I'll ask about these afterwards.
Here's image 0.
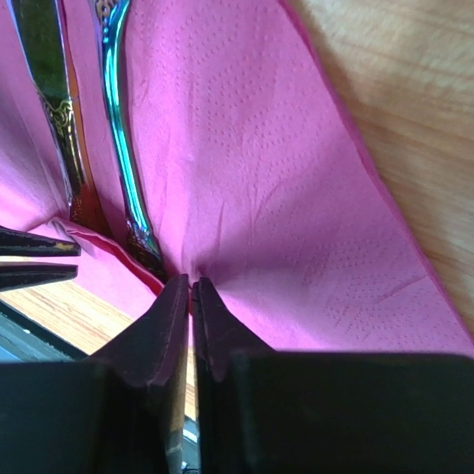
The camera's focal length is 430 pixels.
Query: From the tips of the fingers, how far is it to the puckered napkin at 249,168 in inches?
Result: 2.3
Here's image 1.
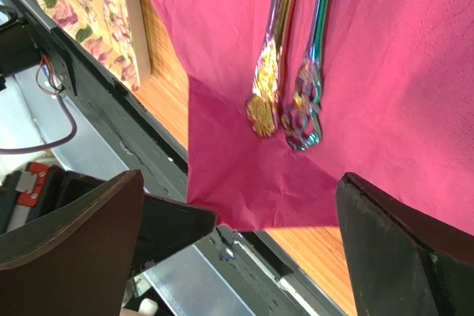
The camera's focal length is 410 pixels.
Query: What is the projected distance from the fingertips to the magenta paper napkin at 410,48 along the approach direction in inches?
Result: 1.6
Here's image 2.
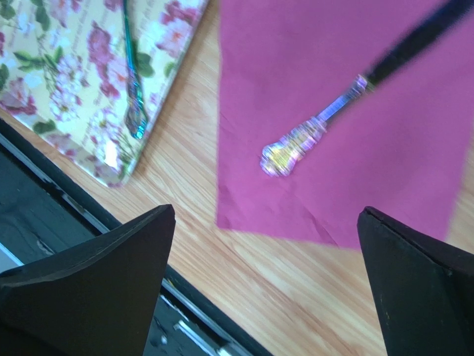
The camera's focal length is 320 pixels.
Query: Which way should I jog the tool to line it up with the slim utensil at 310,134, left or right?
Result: right
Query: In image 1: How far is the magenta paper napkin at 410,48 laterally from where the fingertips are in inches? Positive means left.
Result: -2.6
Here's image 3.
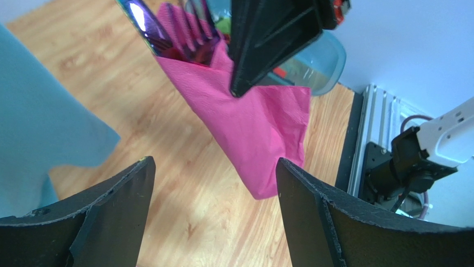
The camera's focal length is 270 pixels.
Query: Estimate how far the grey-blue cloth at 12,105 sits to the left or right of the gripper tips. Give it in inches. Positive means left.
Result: +5.3
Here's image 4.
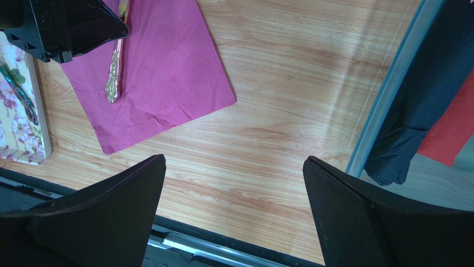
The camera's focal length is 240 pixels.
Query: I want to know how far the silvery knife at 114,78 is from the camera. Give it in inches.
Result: 11.5
